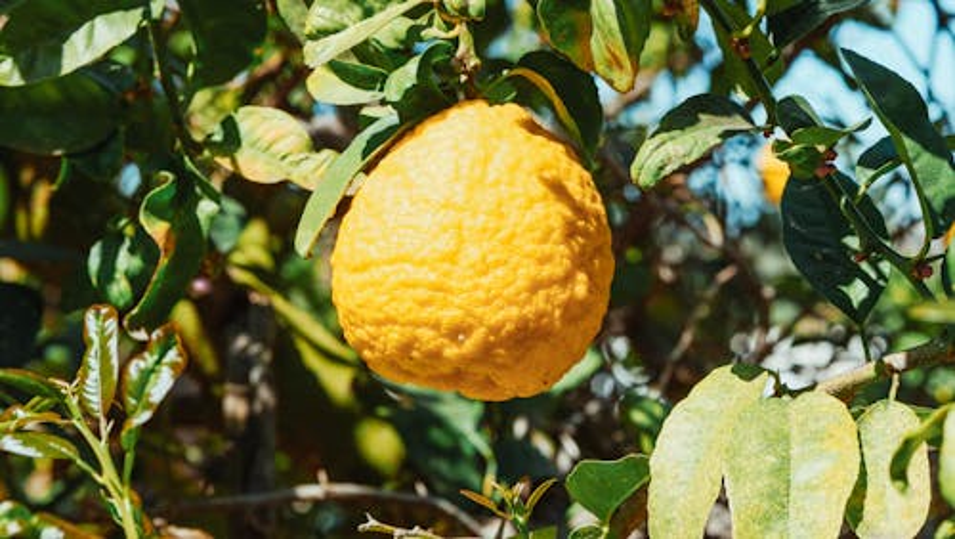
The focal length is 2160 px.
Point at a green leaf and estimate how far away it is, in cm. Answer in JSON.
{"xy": [174, 243], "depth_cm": 84.7}
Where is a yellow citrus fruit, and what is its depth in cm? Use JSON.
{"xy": [474, 255], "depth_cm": 72.8}
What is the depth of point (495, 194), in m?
0.74
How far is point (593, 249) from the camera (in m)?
0.76
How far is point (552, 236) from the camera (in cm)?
74.0
